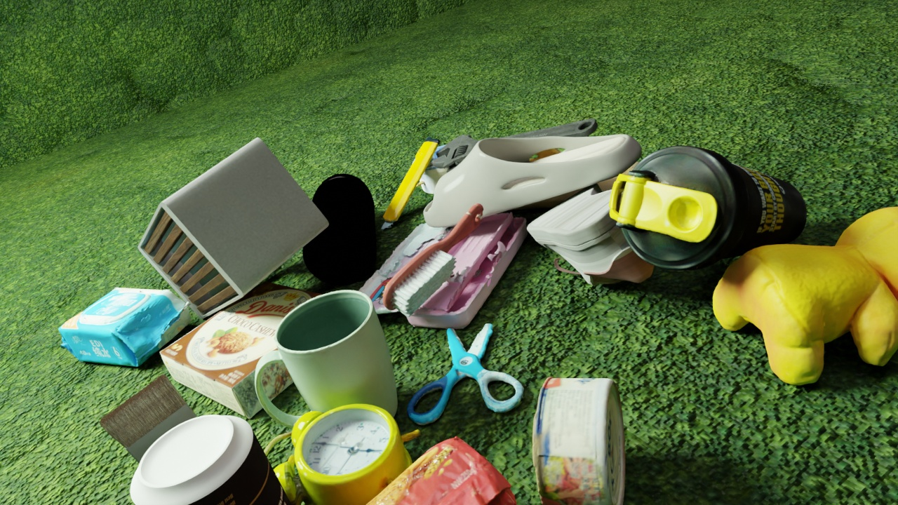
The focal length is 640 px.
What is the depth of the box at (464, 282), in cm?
72.3
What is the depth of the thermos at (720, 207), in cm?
53.9
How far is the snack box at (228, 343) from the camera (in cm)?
66.9
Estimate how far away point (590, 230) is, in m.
0.605
